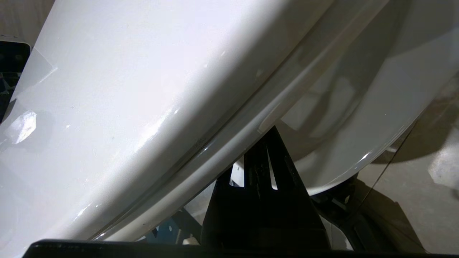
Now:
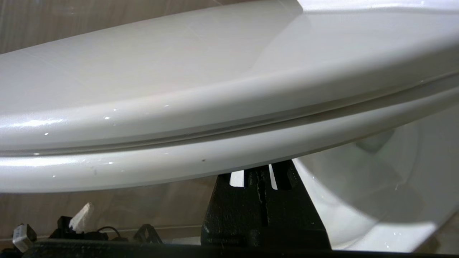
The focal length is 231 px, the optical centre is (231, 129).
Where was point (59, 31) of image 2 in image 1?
out of view
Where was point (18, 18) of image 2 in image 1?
out of view
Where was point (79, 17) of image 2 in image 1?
out of view
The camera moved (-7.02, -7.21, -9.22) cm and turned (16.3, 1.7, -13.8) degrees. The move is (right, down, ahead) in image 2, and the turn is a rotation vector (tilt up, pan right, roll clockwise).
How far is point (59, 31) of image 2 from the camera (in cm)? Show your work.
In image 1: out of view, so can't triangulate
Depth ≈ 53.4 cm
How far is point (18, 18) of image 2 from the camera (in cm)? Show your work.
In image 1: out of view, so can't triangulate
Depth ≈ 49.0 cm
